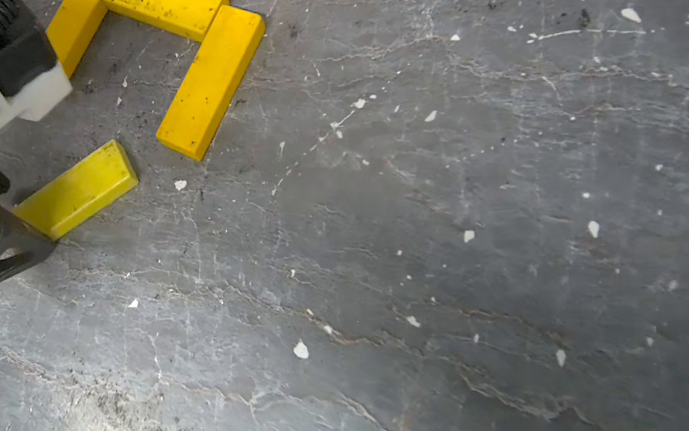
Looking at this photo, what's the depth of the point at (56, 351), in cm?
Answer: That's 25.4 centimeters.
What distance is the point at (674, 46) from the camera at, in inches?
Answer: The point at (674, 46) sits about 11.2 inches away.
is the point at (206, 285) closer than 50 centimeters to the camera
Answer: Yes.
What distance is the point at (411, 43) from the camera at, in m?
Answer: About 0.290 meters.
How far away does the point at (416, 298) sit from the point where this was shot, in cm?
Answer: Approximately 25.8 centimeters.
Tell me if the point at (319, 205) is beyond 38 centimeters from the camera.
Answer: No.
